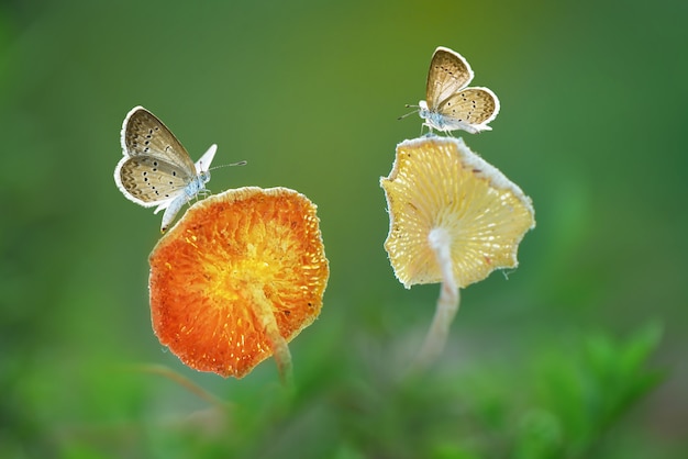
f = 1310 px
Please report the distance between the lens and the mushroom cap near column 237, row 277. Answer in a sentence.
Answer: I'd say 14.5 cm.
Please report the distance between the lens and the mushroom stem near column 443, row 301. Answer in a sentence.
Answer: I'd say 14.6 cm.
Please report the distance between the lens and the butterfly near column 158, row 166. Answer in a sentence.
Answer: I'd say 15.4 cm.
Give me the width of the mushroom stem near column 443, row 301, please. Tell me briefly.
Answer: 0.2 cm or so.
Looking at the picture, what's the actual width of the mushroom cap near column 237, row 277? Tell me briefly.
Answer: About 2.2 cm.
